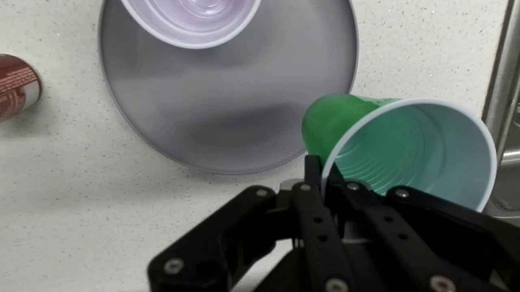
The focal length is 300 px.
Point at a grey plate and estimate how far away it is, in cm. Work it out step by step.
Location: (213, 102)
Edges: (110, 86), (350, 86)
Size in the image = 350 - 110 = 240 px
Physical size ≈ 26.1 cm
Distance = focal length · physical size / size in the image = 300 · 26.1 / 240 = 32.6 cm
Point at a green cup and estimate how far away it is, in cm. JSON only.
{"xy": [414, 143], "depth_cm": 19.9}
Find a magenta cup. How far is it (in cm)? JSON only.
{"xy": [201, 29], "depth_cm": 23.5}
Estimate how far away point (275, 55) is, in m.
0.322
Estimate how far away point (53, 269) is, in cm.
41.7
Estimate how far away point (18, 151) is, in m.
0.340
